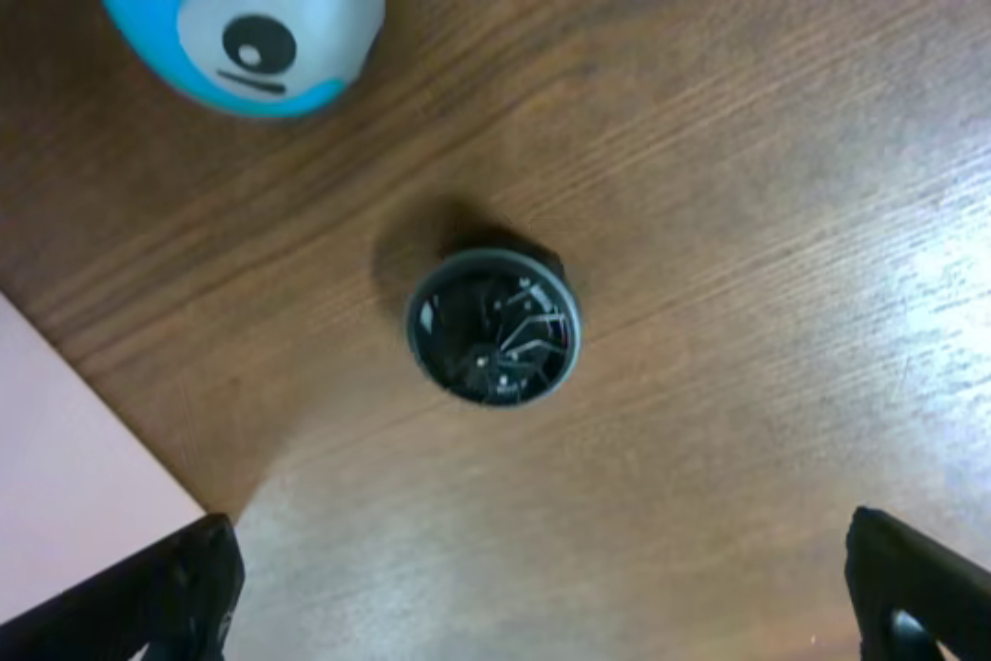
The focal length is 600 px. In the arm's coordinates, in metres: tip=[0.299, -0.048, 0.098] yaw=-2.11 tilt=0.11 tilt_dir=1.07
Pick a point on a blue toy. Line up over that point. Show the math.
Blue toy: pixel (261, 56)
Going straight down, the gripper lands at: (561, 325)
Offset right in the image ≈ -0.061 m
Offset up in the image ≈ 0.071 m
Image right, in the arm's axes = (cos(yaw), sin(yaw)) = (cos(-2.11), sin(-2.11)) = (-0.513, -0.858)
Image up, in the arm's axes = (-sin(yaw), cos(yaw)) = (0.858, -0.513)
Move = offset right · image right + offset up · image up = -0.061 · (-0.513, -0.858) + 0.071 · (0.858, -0.513) = (0.092, 0.016) m
Target = tip + move = (0.299, -0.048) + (0.092, 0.016) = (0.391, -0.032) m
Length of the move = √(0.092² + 0.016²) = 0.093 m
Lined up to begin with (within 0.02 m)? 0.093 ≥ 0.02, so no
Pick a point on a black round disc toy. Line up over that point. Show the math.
Black round disc toy: pixel (492, 314)
Going straight down, the gripper lands at: (561, 325)
Offset right in the image ≈ -0.019 m
Offset up in the image ≈ 0.003 m
Image right, in the arm's axes = (cos(yaw), sin(yaw)) = (cos(-2.11), sin(-2.11)) = (-0.513, -0.858)
Image up, in the arm's axes = (-sin(yaw), cos(yaw)) = (0.858, -0.513)
Move = offset right · image right + offset up · image up = -0.019 · (-0.513, -0.858) + 0.003 · (0.858, -0.513) = (0.012, 0.015) m
Target = tip + move = (0.299, -0.048) + (0.012, 0.015) = (0.311, -0.033) m
Length of the move = √(0.012² + 0.015²) = 0.019 m
Lined up to begin with (within 0.02 m)? 0.019 < 0.02, so yes
